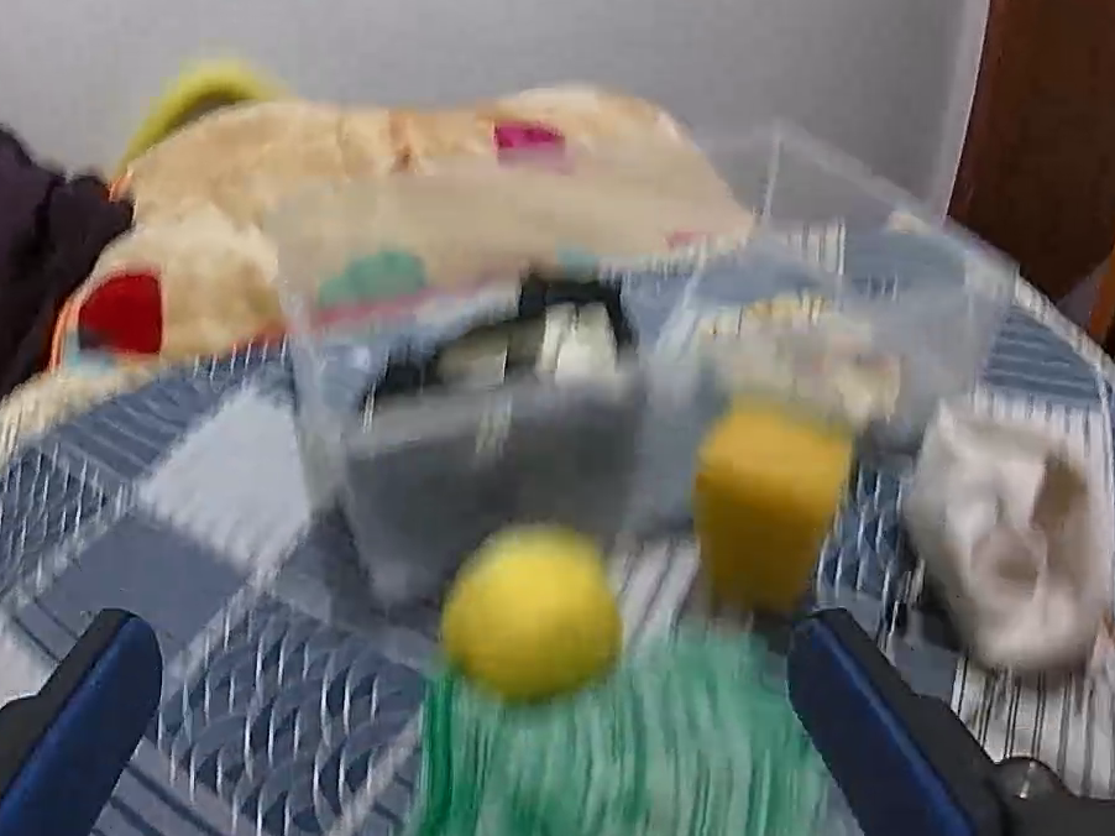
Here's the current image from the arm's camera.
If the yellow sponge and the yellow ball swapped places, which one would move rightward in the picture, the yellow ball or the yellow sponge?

the yellow ball

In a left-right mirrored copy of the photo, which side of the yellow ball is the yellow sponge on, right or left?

left

